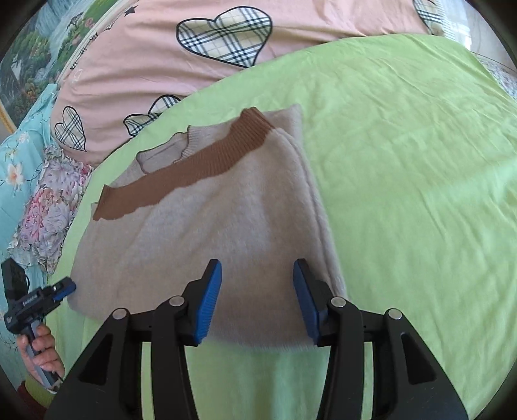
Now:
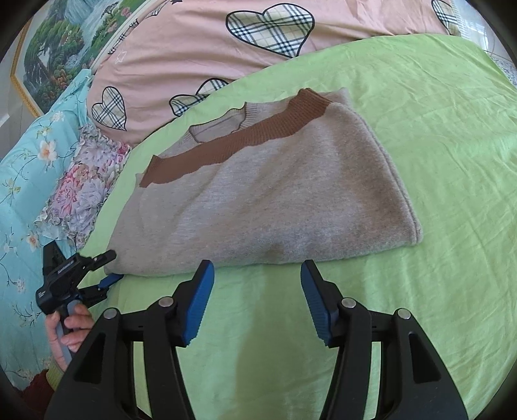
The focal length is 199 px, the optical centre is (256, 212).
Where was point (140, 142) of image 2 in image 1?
[100, 163]
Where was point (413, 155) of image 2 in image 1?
[370, 206]
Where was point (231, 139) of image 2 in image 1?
[169, 173]
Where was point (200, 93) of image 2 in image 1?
[153, 111]
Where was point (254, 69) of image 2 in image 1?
[207, 83]
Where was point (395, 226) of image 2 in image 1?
hidden
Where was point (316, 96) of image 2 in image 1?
[258, 120]
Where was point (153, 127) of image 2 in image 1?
[111, 147]
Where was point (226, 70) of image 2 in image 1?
[178, 85]
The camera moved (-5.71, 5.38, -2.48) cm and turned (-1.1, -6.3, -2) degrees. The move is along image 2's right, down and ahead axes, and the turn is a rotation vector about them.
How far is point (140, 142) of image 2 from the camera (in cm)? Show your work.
Same point in image 1: (100, 163)
Lens distortion: too large to triangulate
Depth by eye: about 60.4 cm
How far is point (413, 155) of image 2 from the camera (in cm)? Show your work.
Same point in image 1: (370, 206)
Lens distortion: too large to triangulate
Depth by eye: about 14.6 cm
